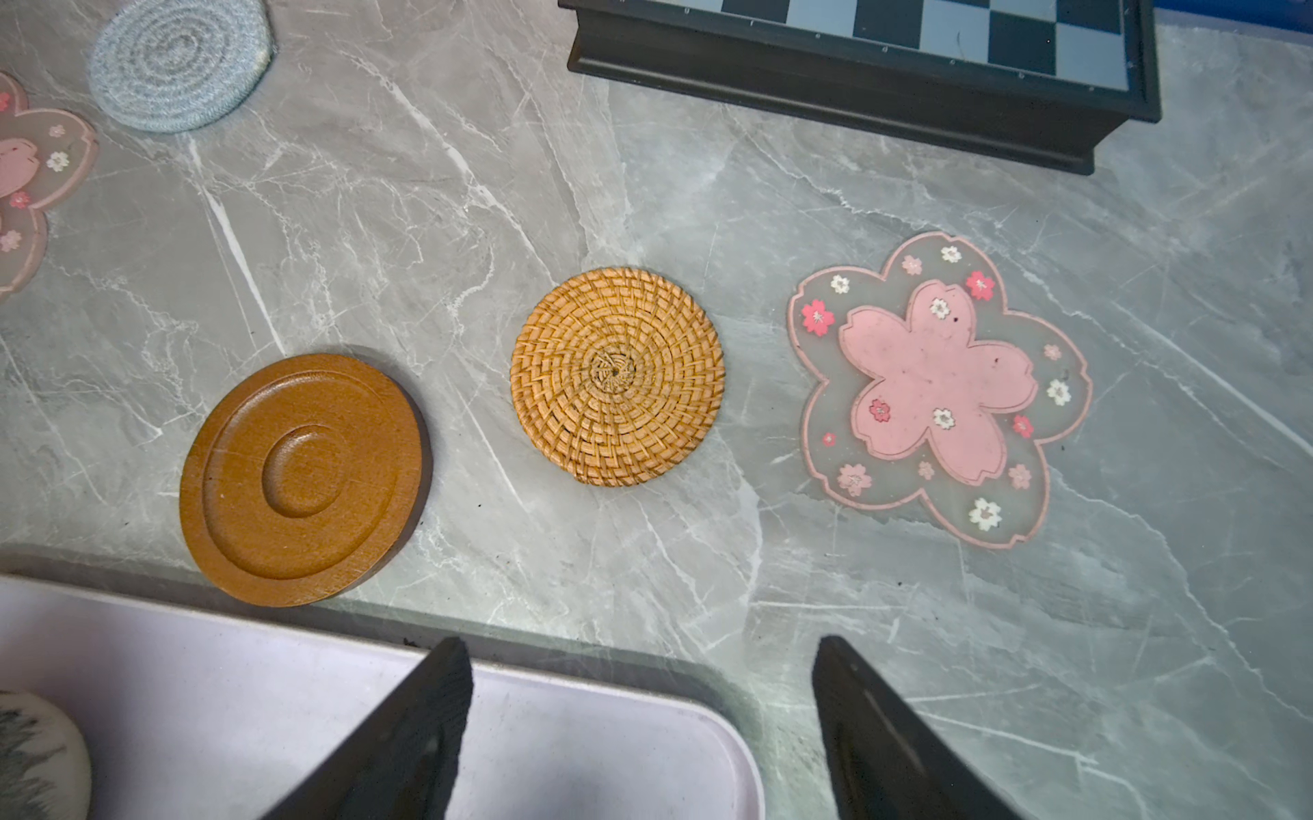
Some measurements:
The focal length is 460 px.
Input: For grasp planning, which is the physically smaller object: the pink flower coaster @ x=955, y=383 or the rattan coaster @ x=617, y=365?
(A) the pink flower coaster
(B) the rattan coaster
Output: B
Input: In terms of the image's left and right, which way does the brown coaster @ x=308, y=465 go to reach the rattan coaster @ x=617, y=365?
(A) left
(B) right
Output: B
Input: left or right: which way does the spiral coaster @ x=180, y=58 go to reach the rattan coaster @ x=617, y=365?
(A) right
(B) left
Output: A
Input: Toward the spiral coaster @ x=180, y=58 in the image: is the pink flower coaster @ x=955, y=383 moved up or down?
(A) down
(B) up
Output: B
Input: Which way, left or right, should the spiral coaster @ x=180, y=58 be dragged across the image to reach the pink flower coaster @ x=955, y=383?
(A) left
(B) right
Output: B
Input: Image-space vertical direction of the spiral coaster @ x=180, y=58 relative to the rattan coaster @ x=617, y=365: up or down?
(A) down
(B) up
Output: B
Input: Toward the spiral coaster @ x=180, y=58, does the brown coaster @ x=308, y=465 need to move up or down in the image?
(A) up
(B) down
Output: A
